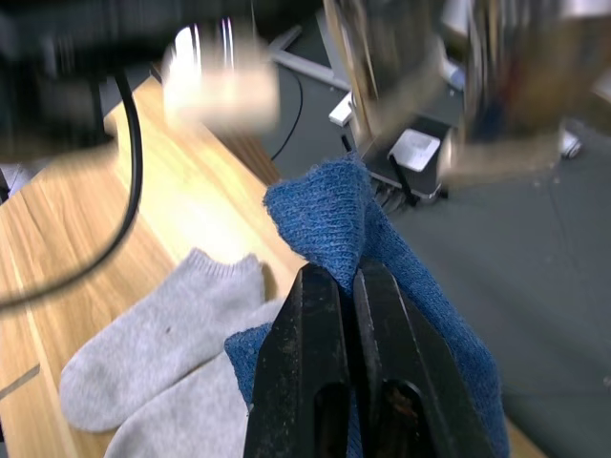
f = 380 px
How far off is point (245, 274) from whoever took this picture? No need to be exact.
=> 28 centimeters.
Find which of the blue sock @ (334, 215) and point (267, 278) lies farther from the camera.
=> Point (267, 278).
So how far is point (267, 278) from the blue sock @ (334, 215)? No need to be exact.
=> 20 centimeters.
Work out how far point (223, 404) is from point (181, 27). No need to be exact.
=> 23 centimeters.
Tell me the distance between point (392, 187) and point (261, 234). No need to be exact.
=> 70 centimeters.
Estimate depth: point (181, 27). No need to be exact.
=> 8 centimeters.
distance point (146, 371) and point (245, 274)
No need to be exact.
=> 10 centimeters.
